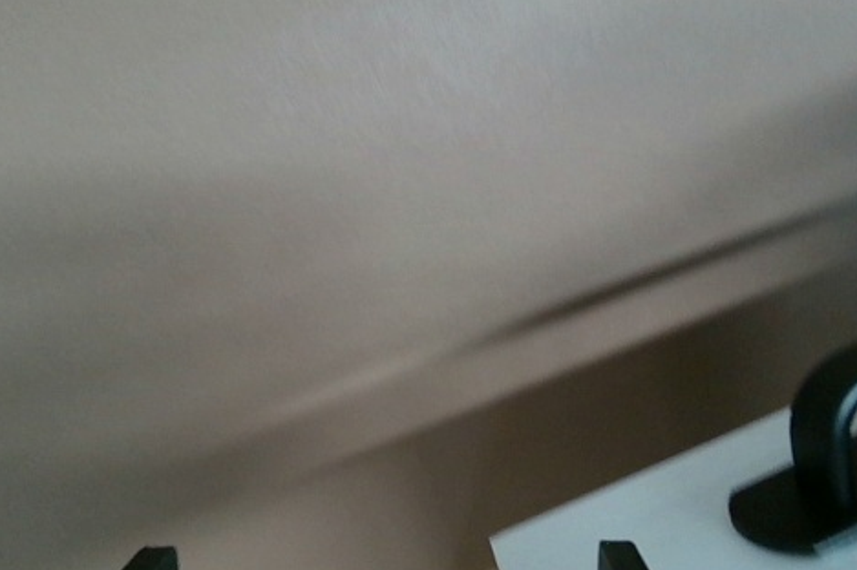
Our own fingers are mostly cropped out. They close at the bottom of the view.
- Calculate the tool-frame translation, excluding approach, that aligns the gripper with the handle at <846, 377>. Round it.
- right by 12cm / up by 4cm
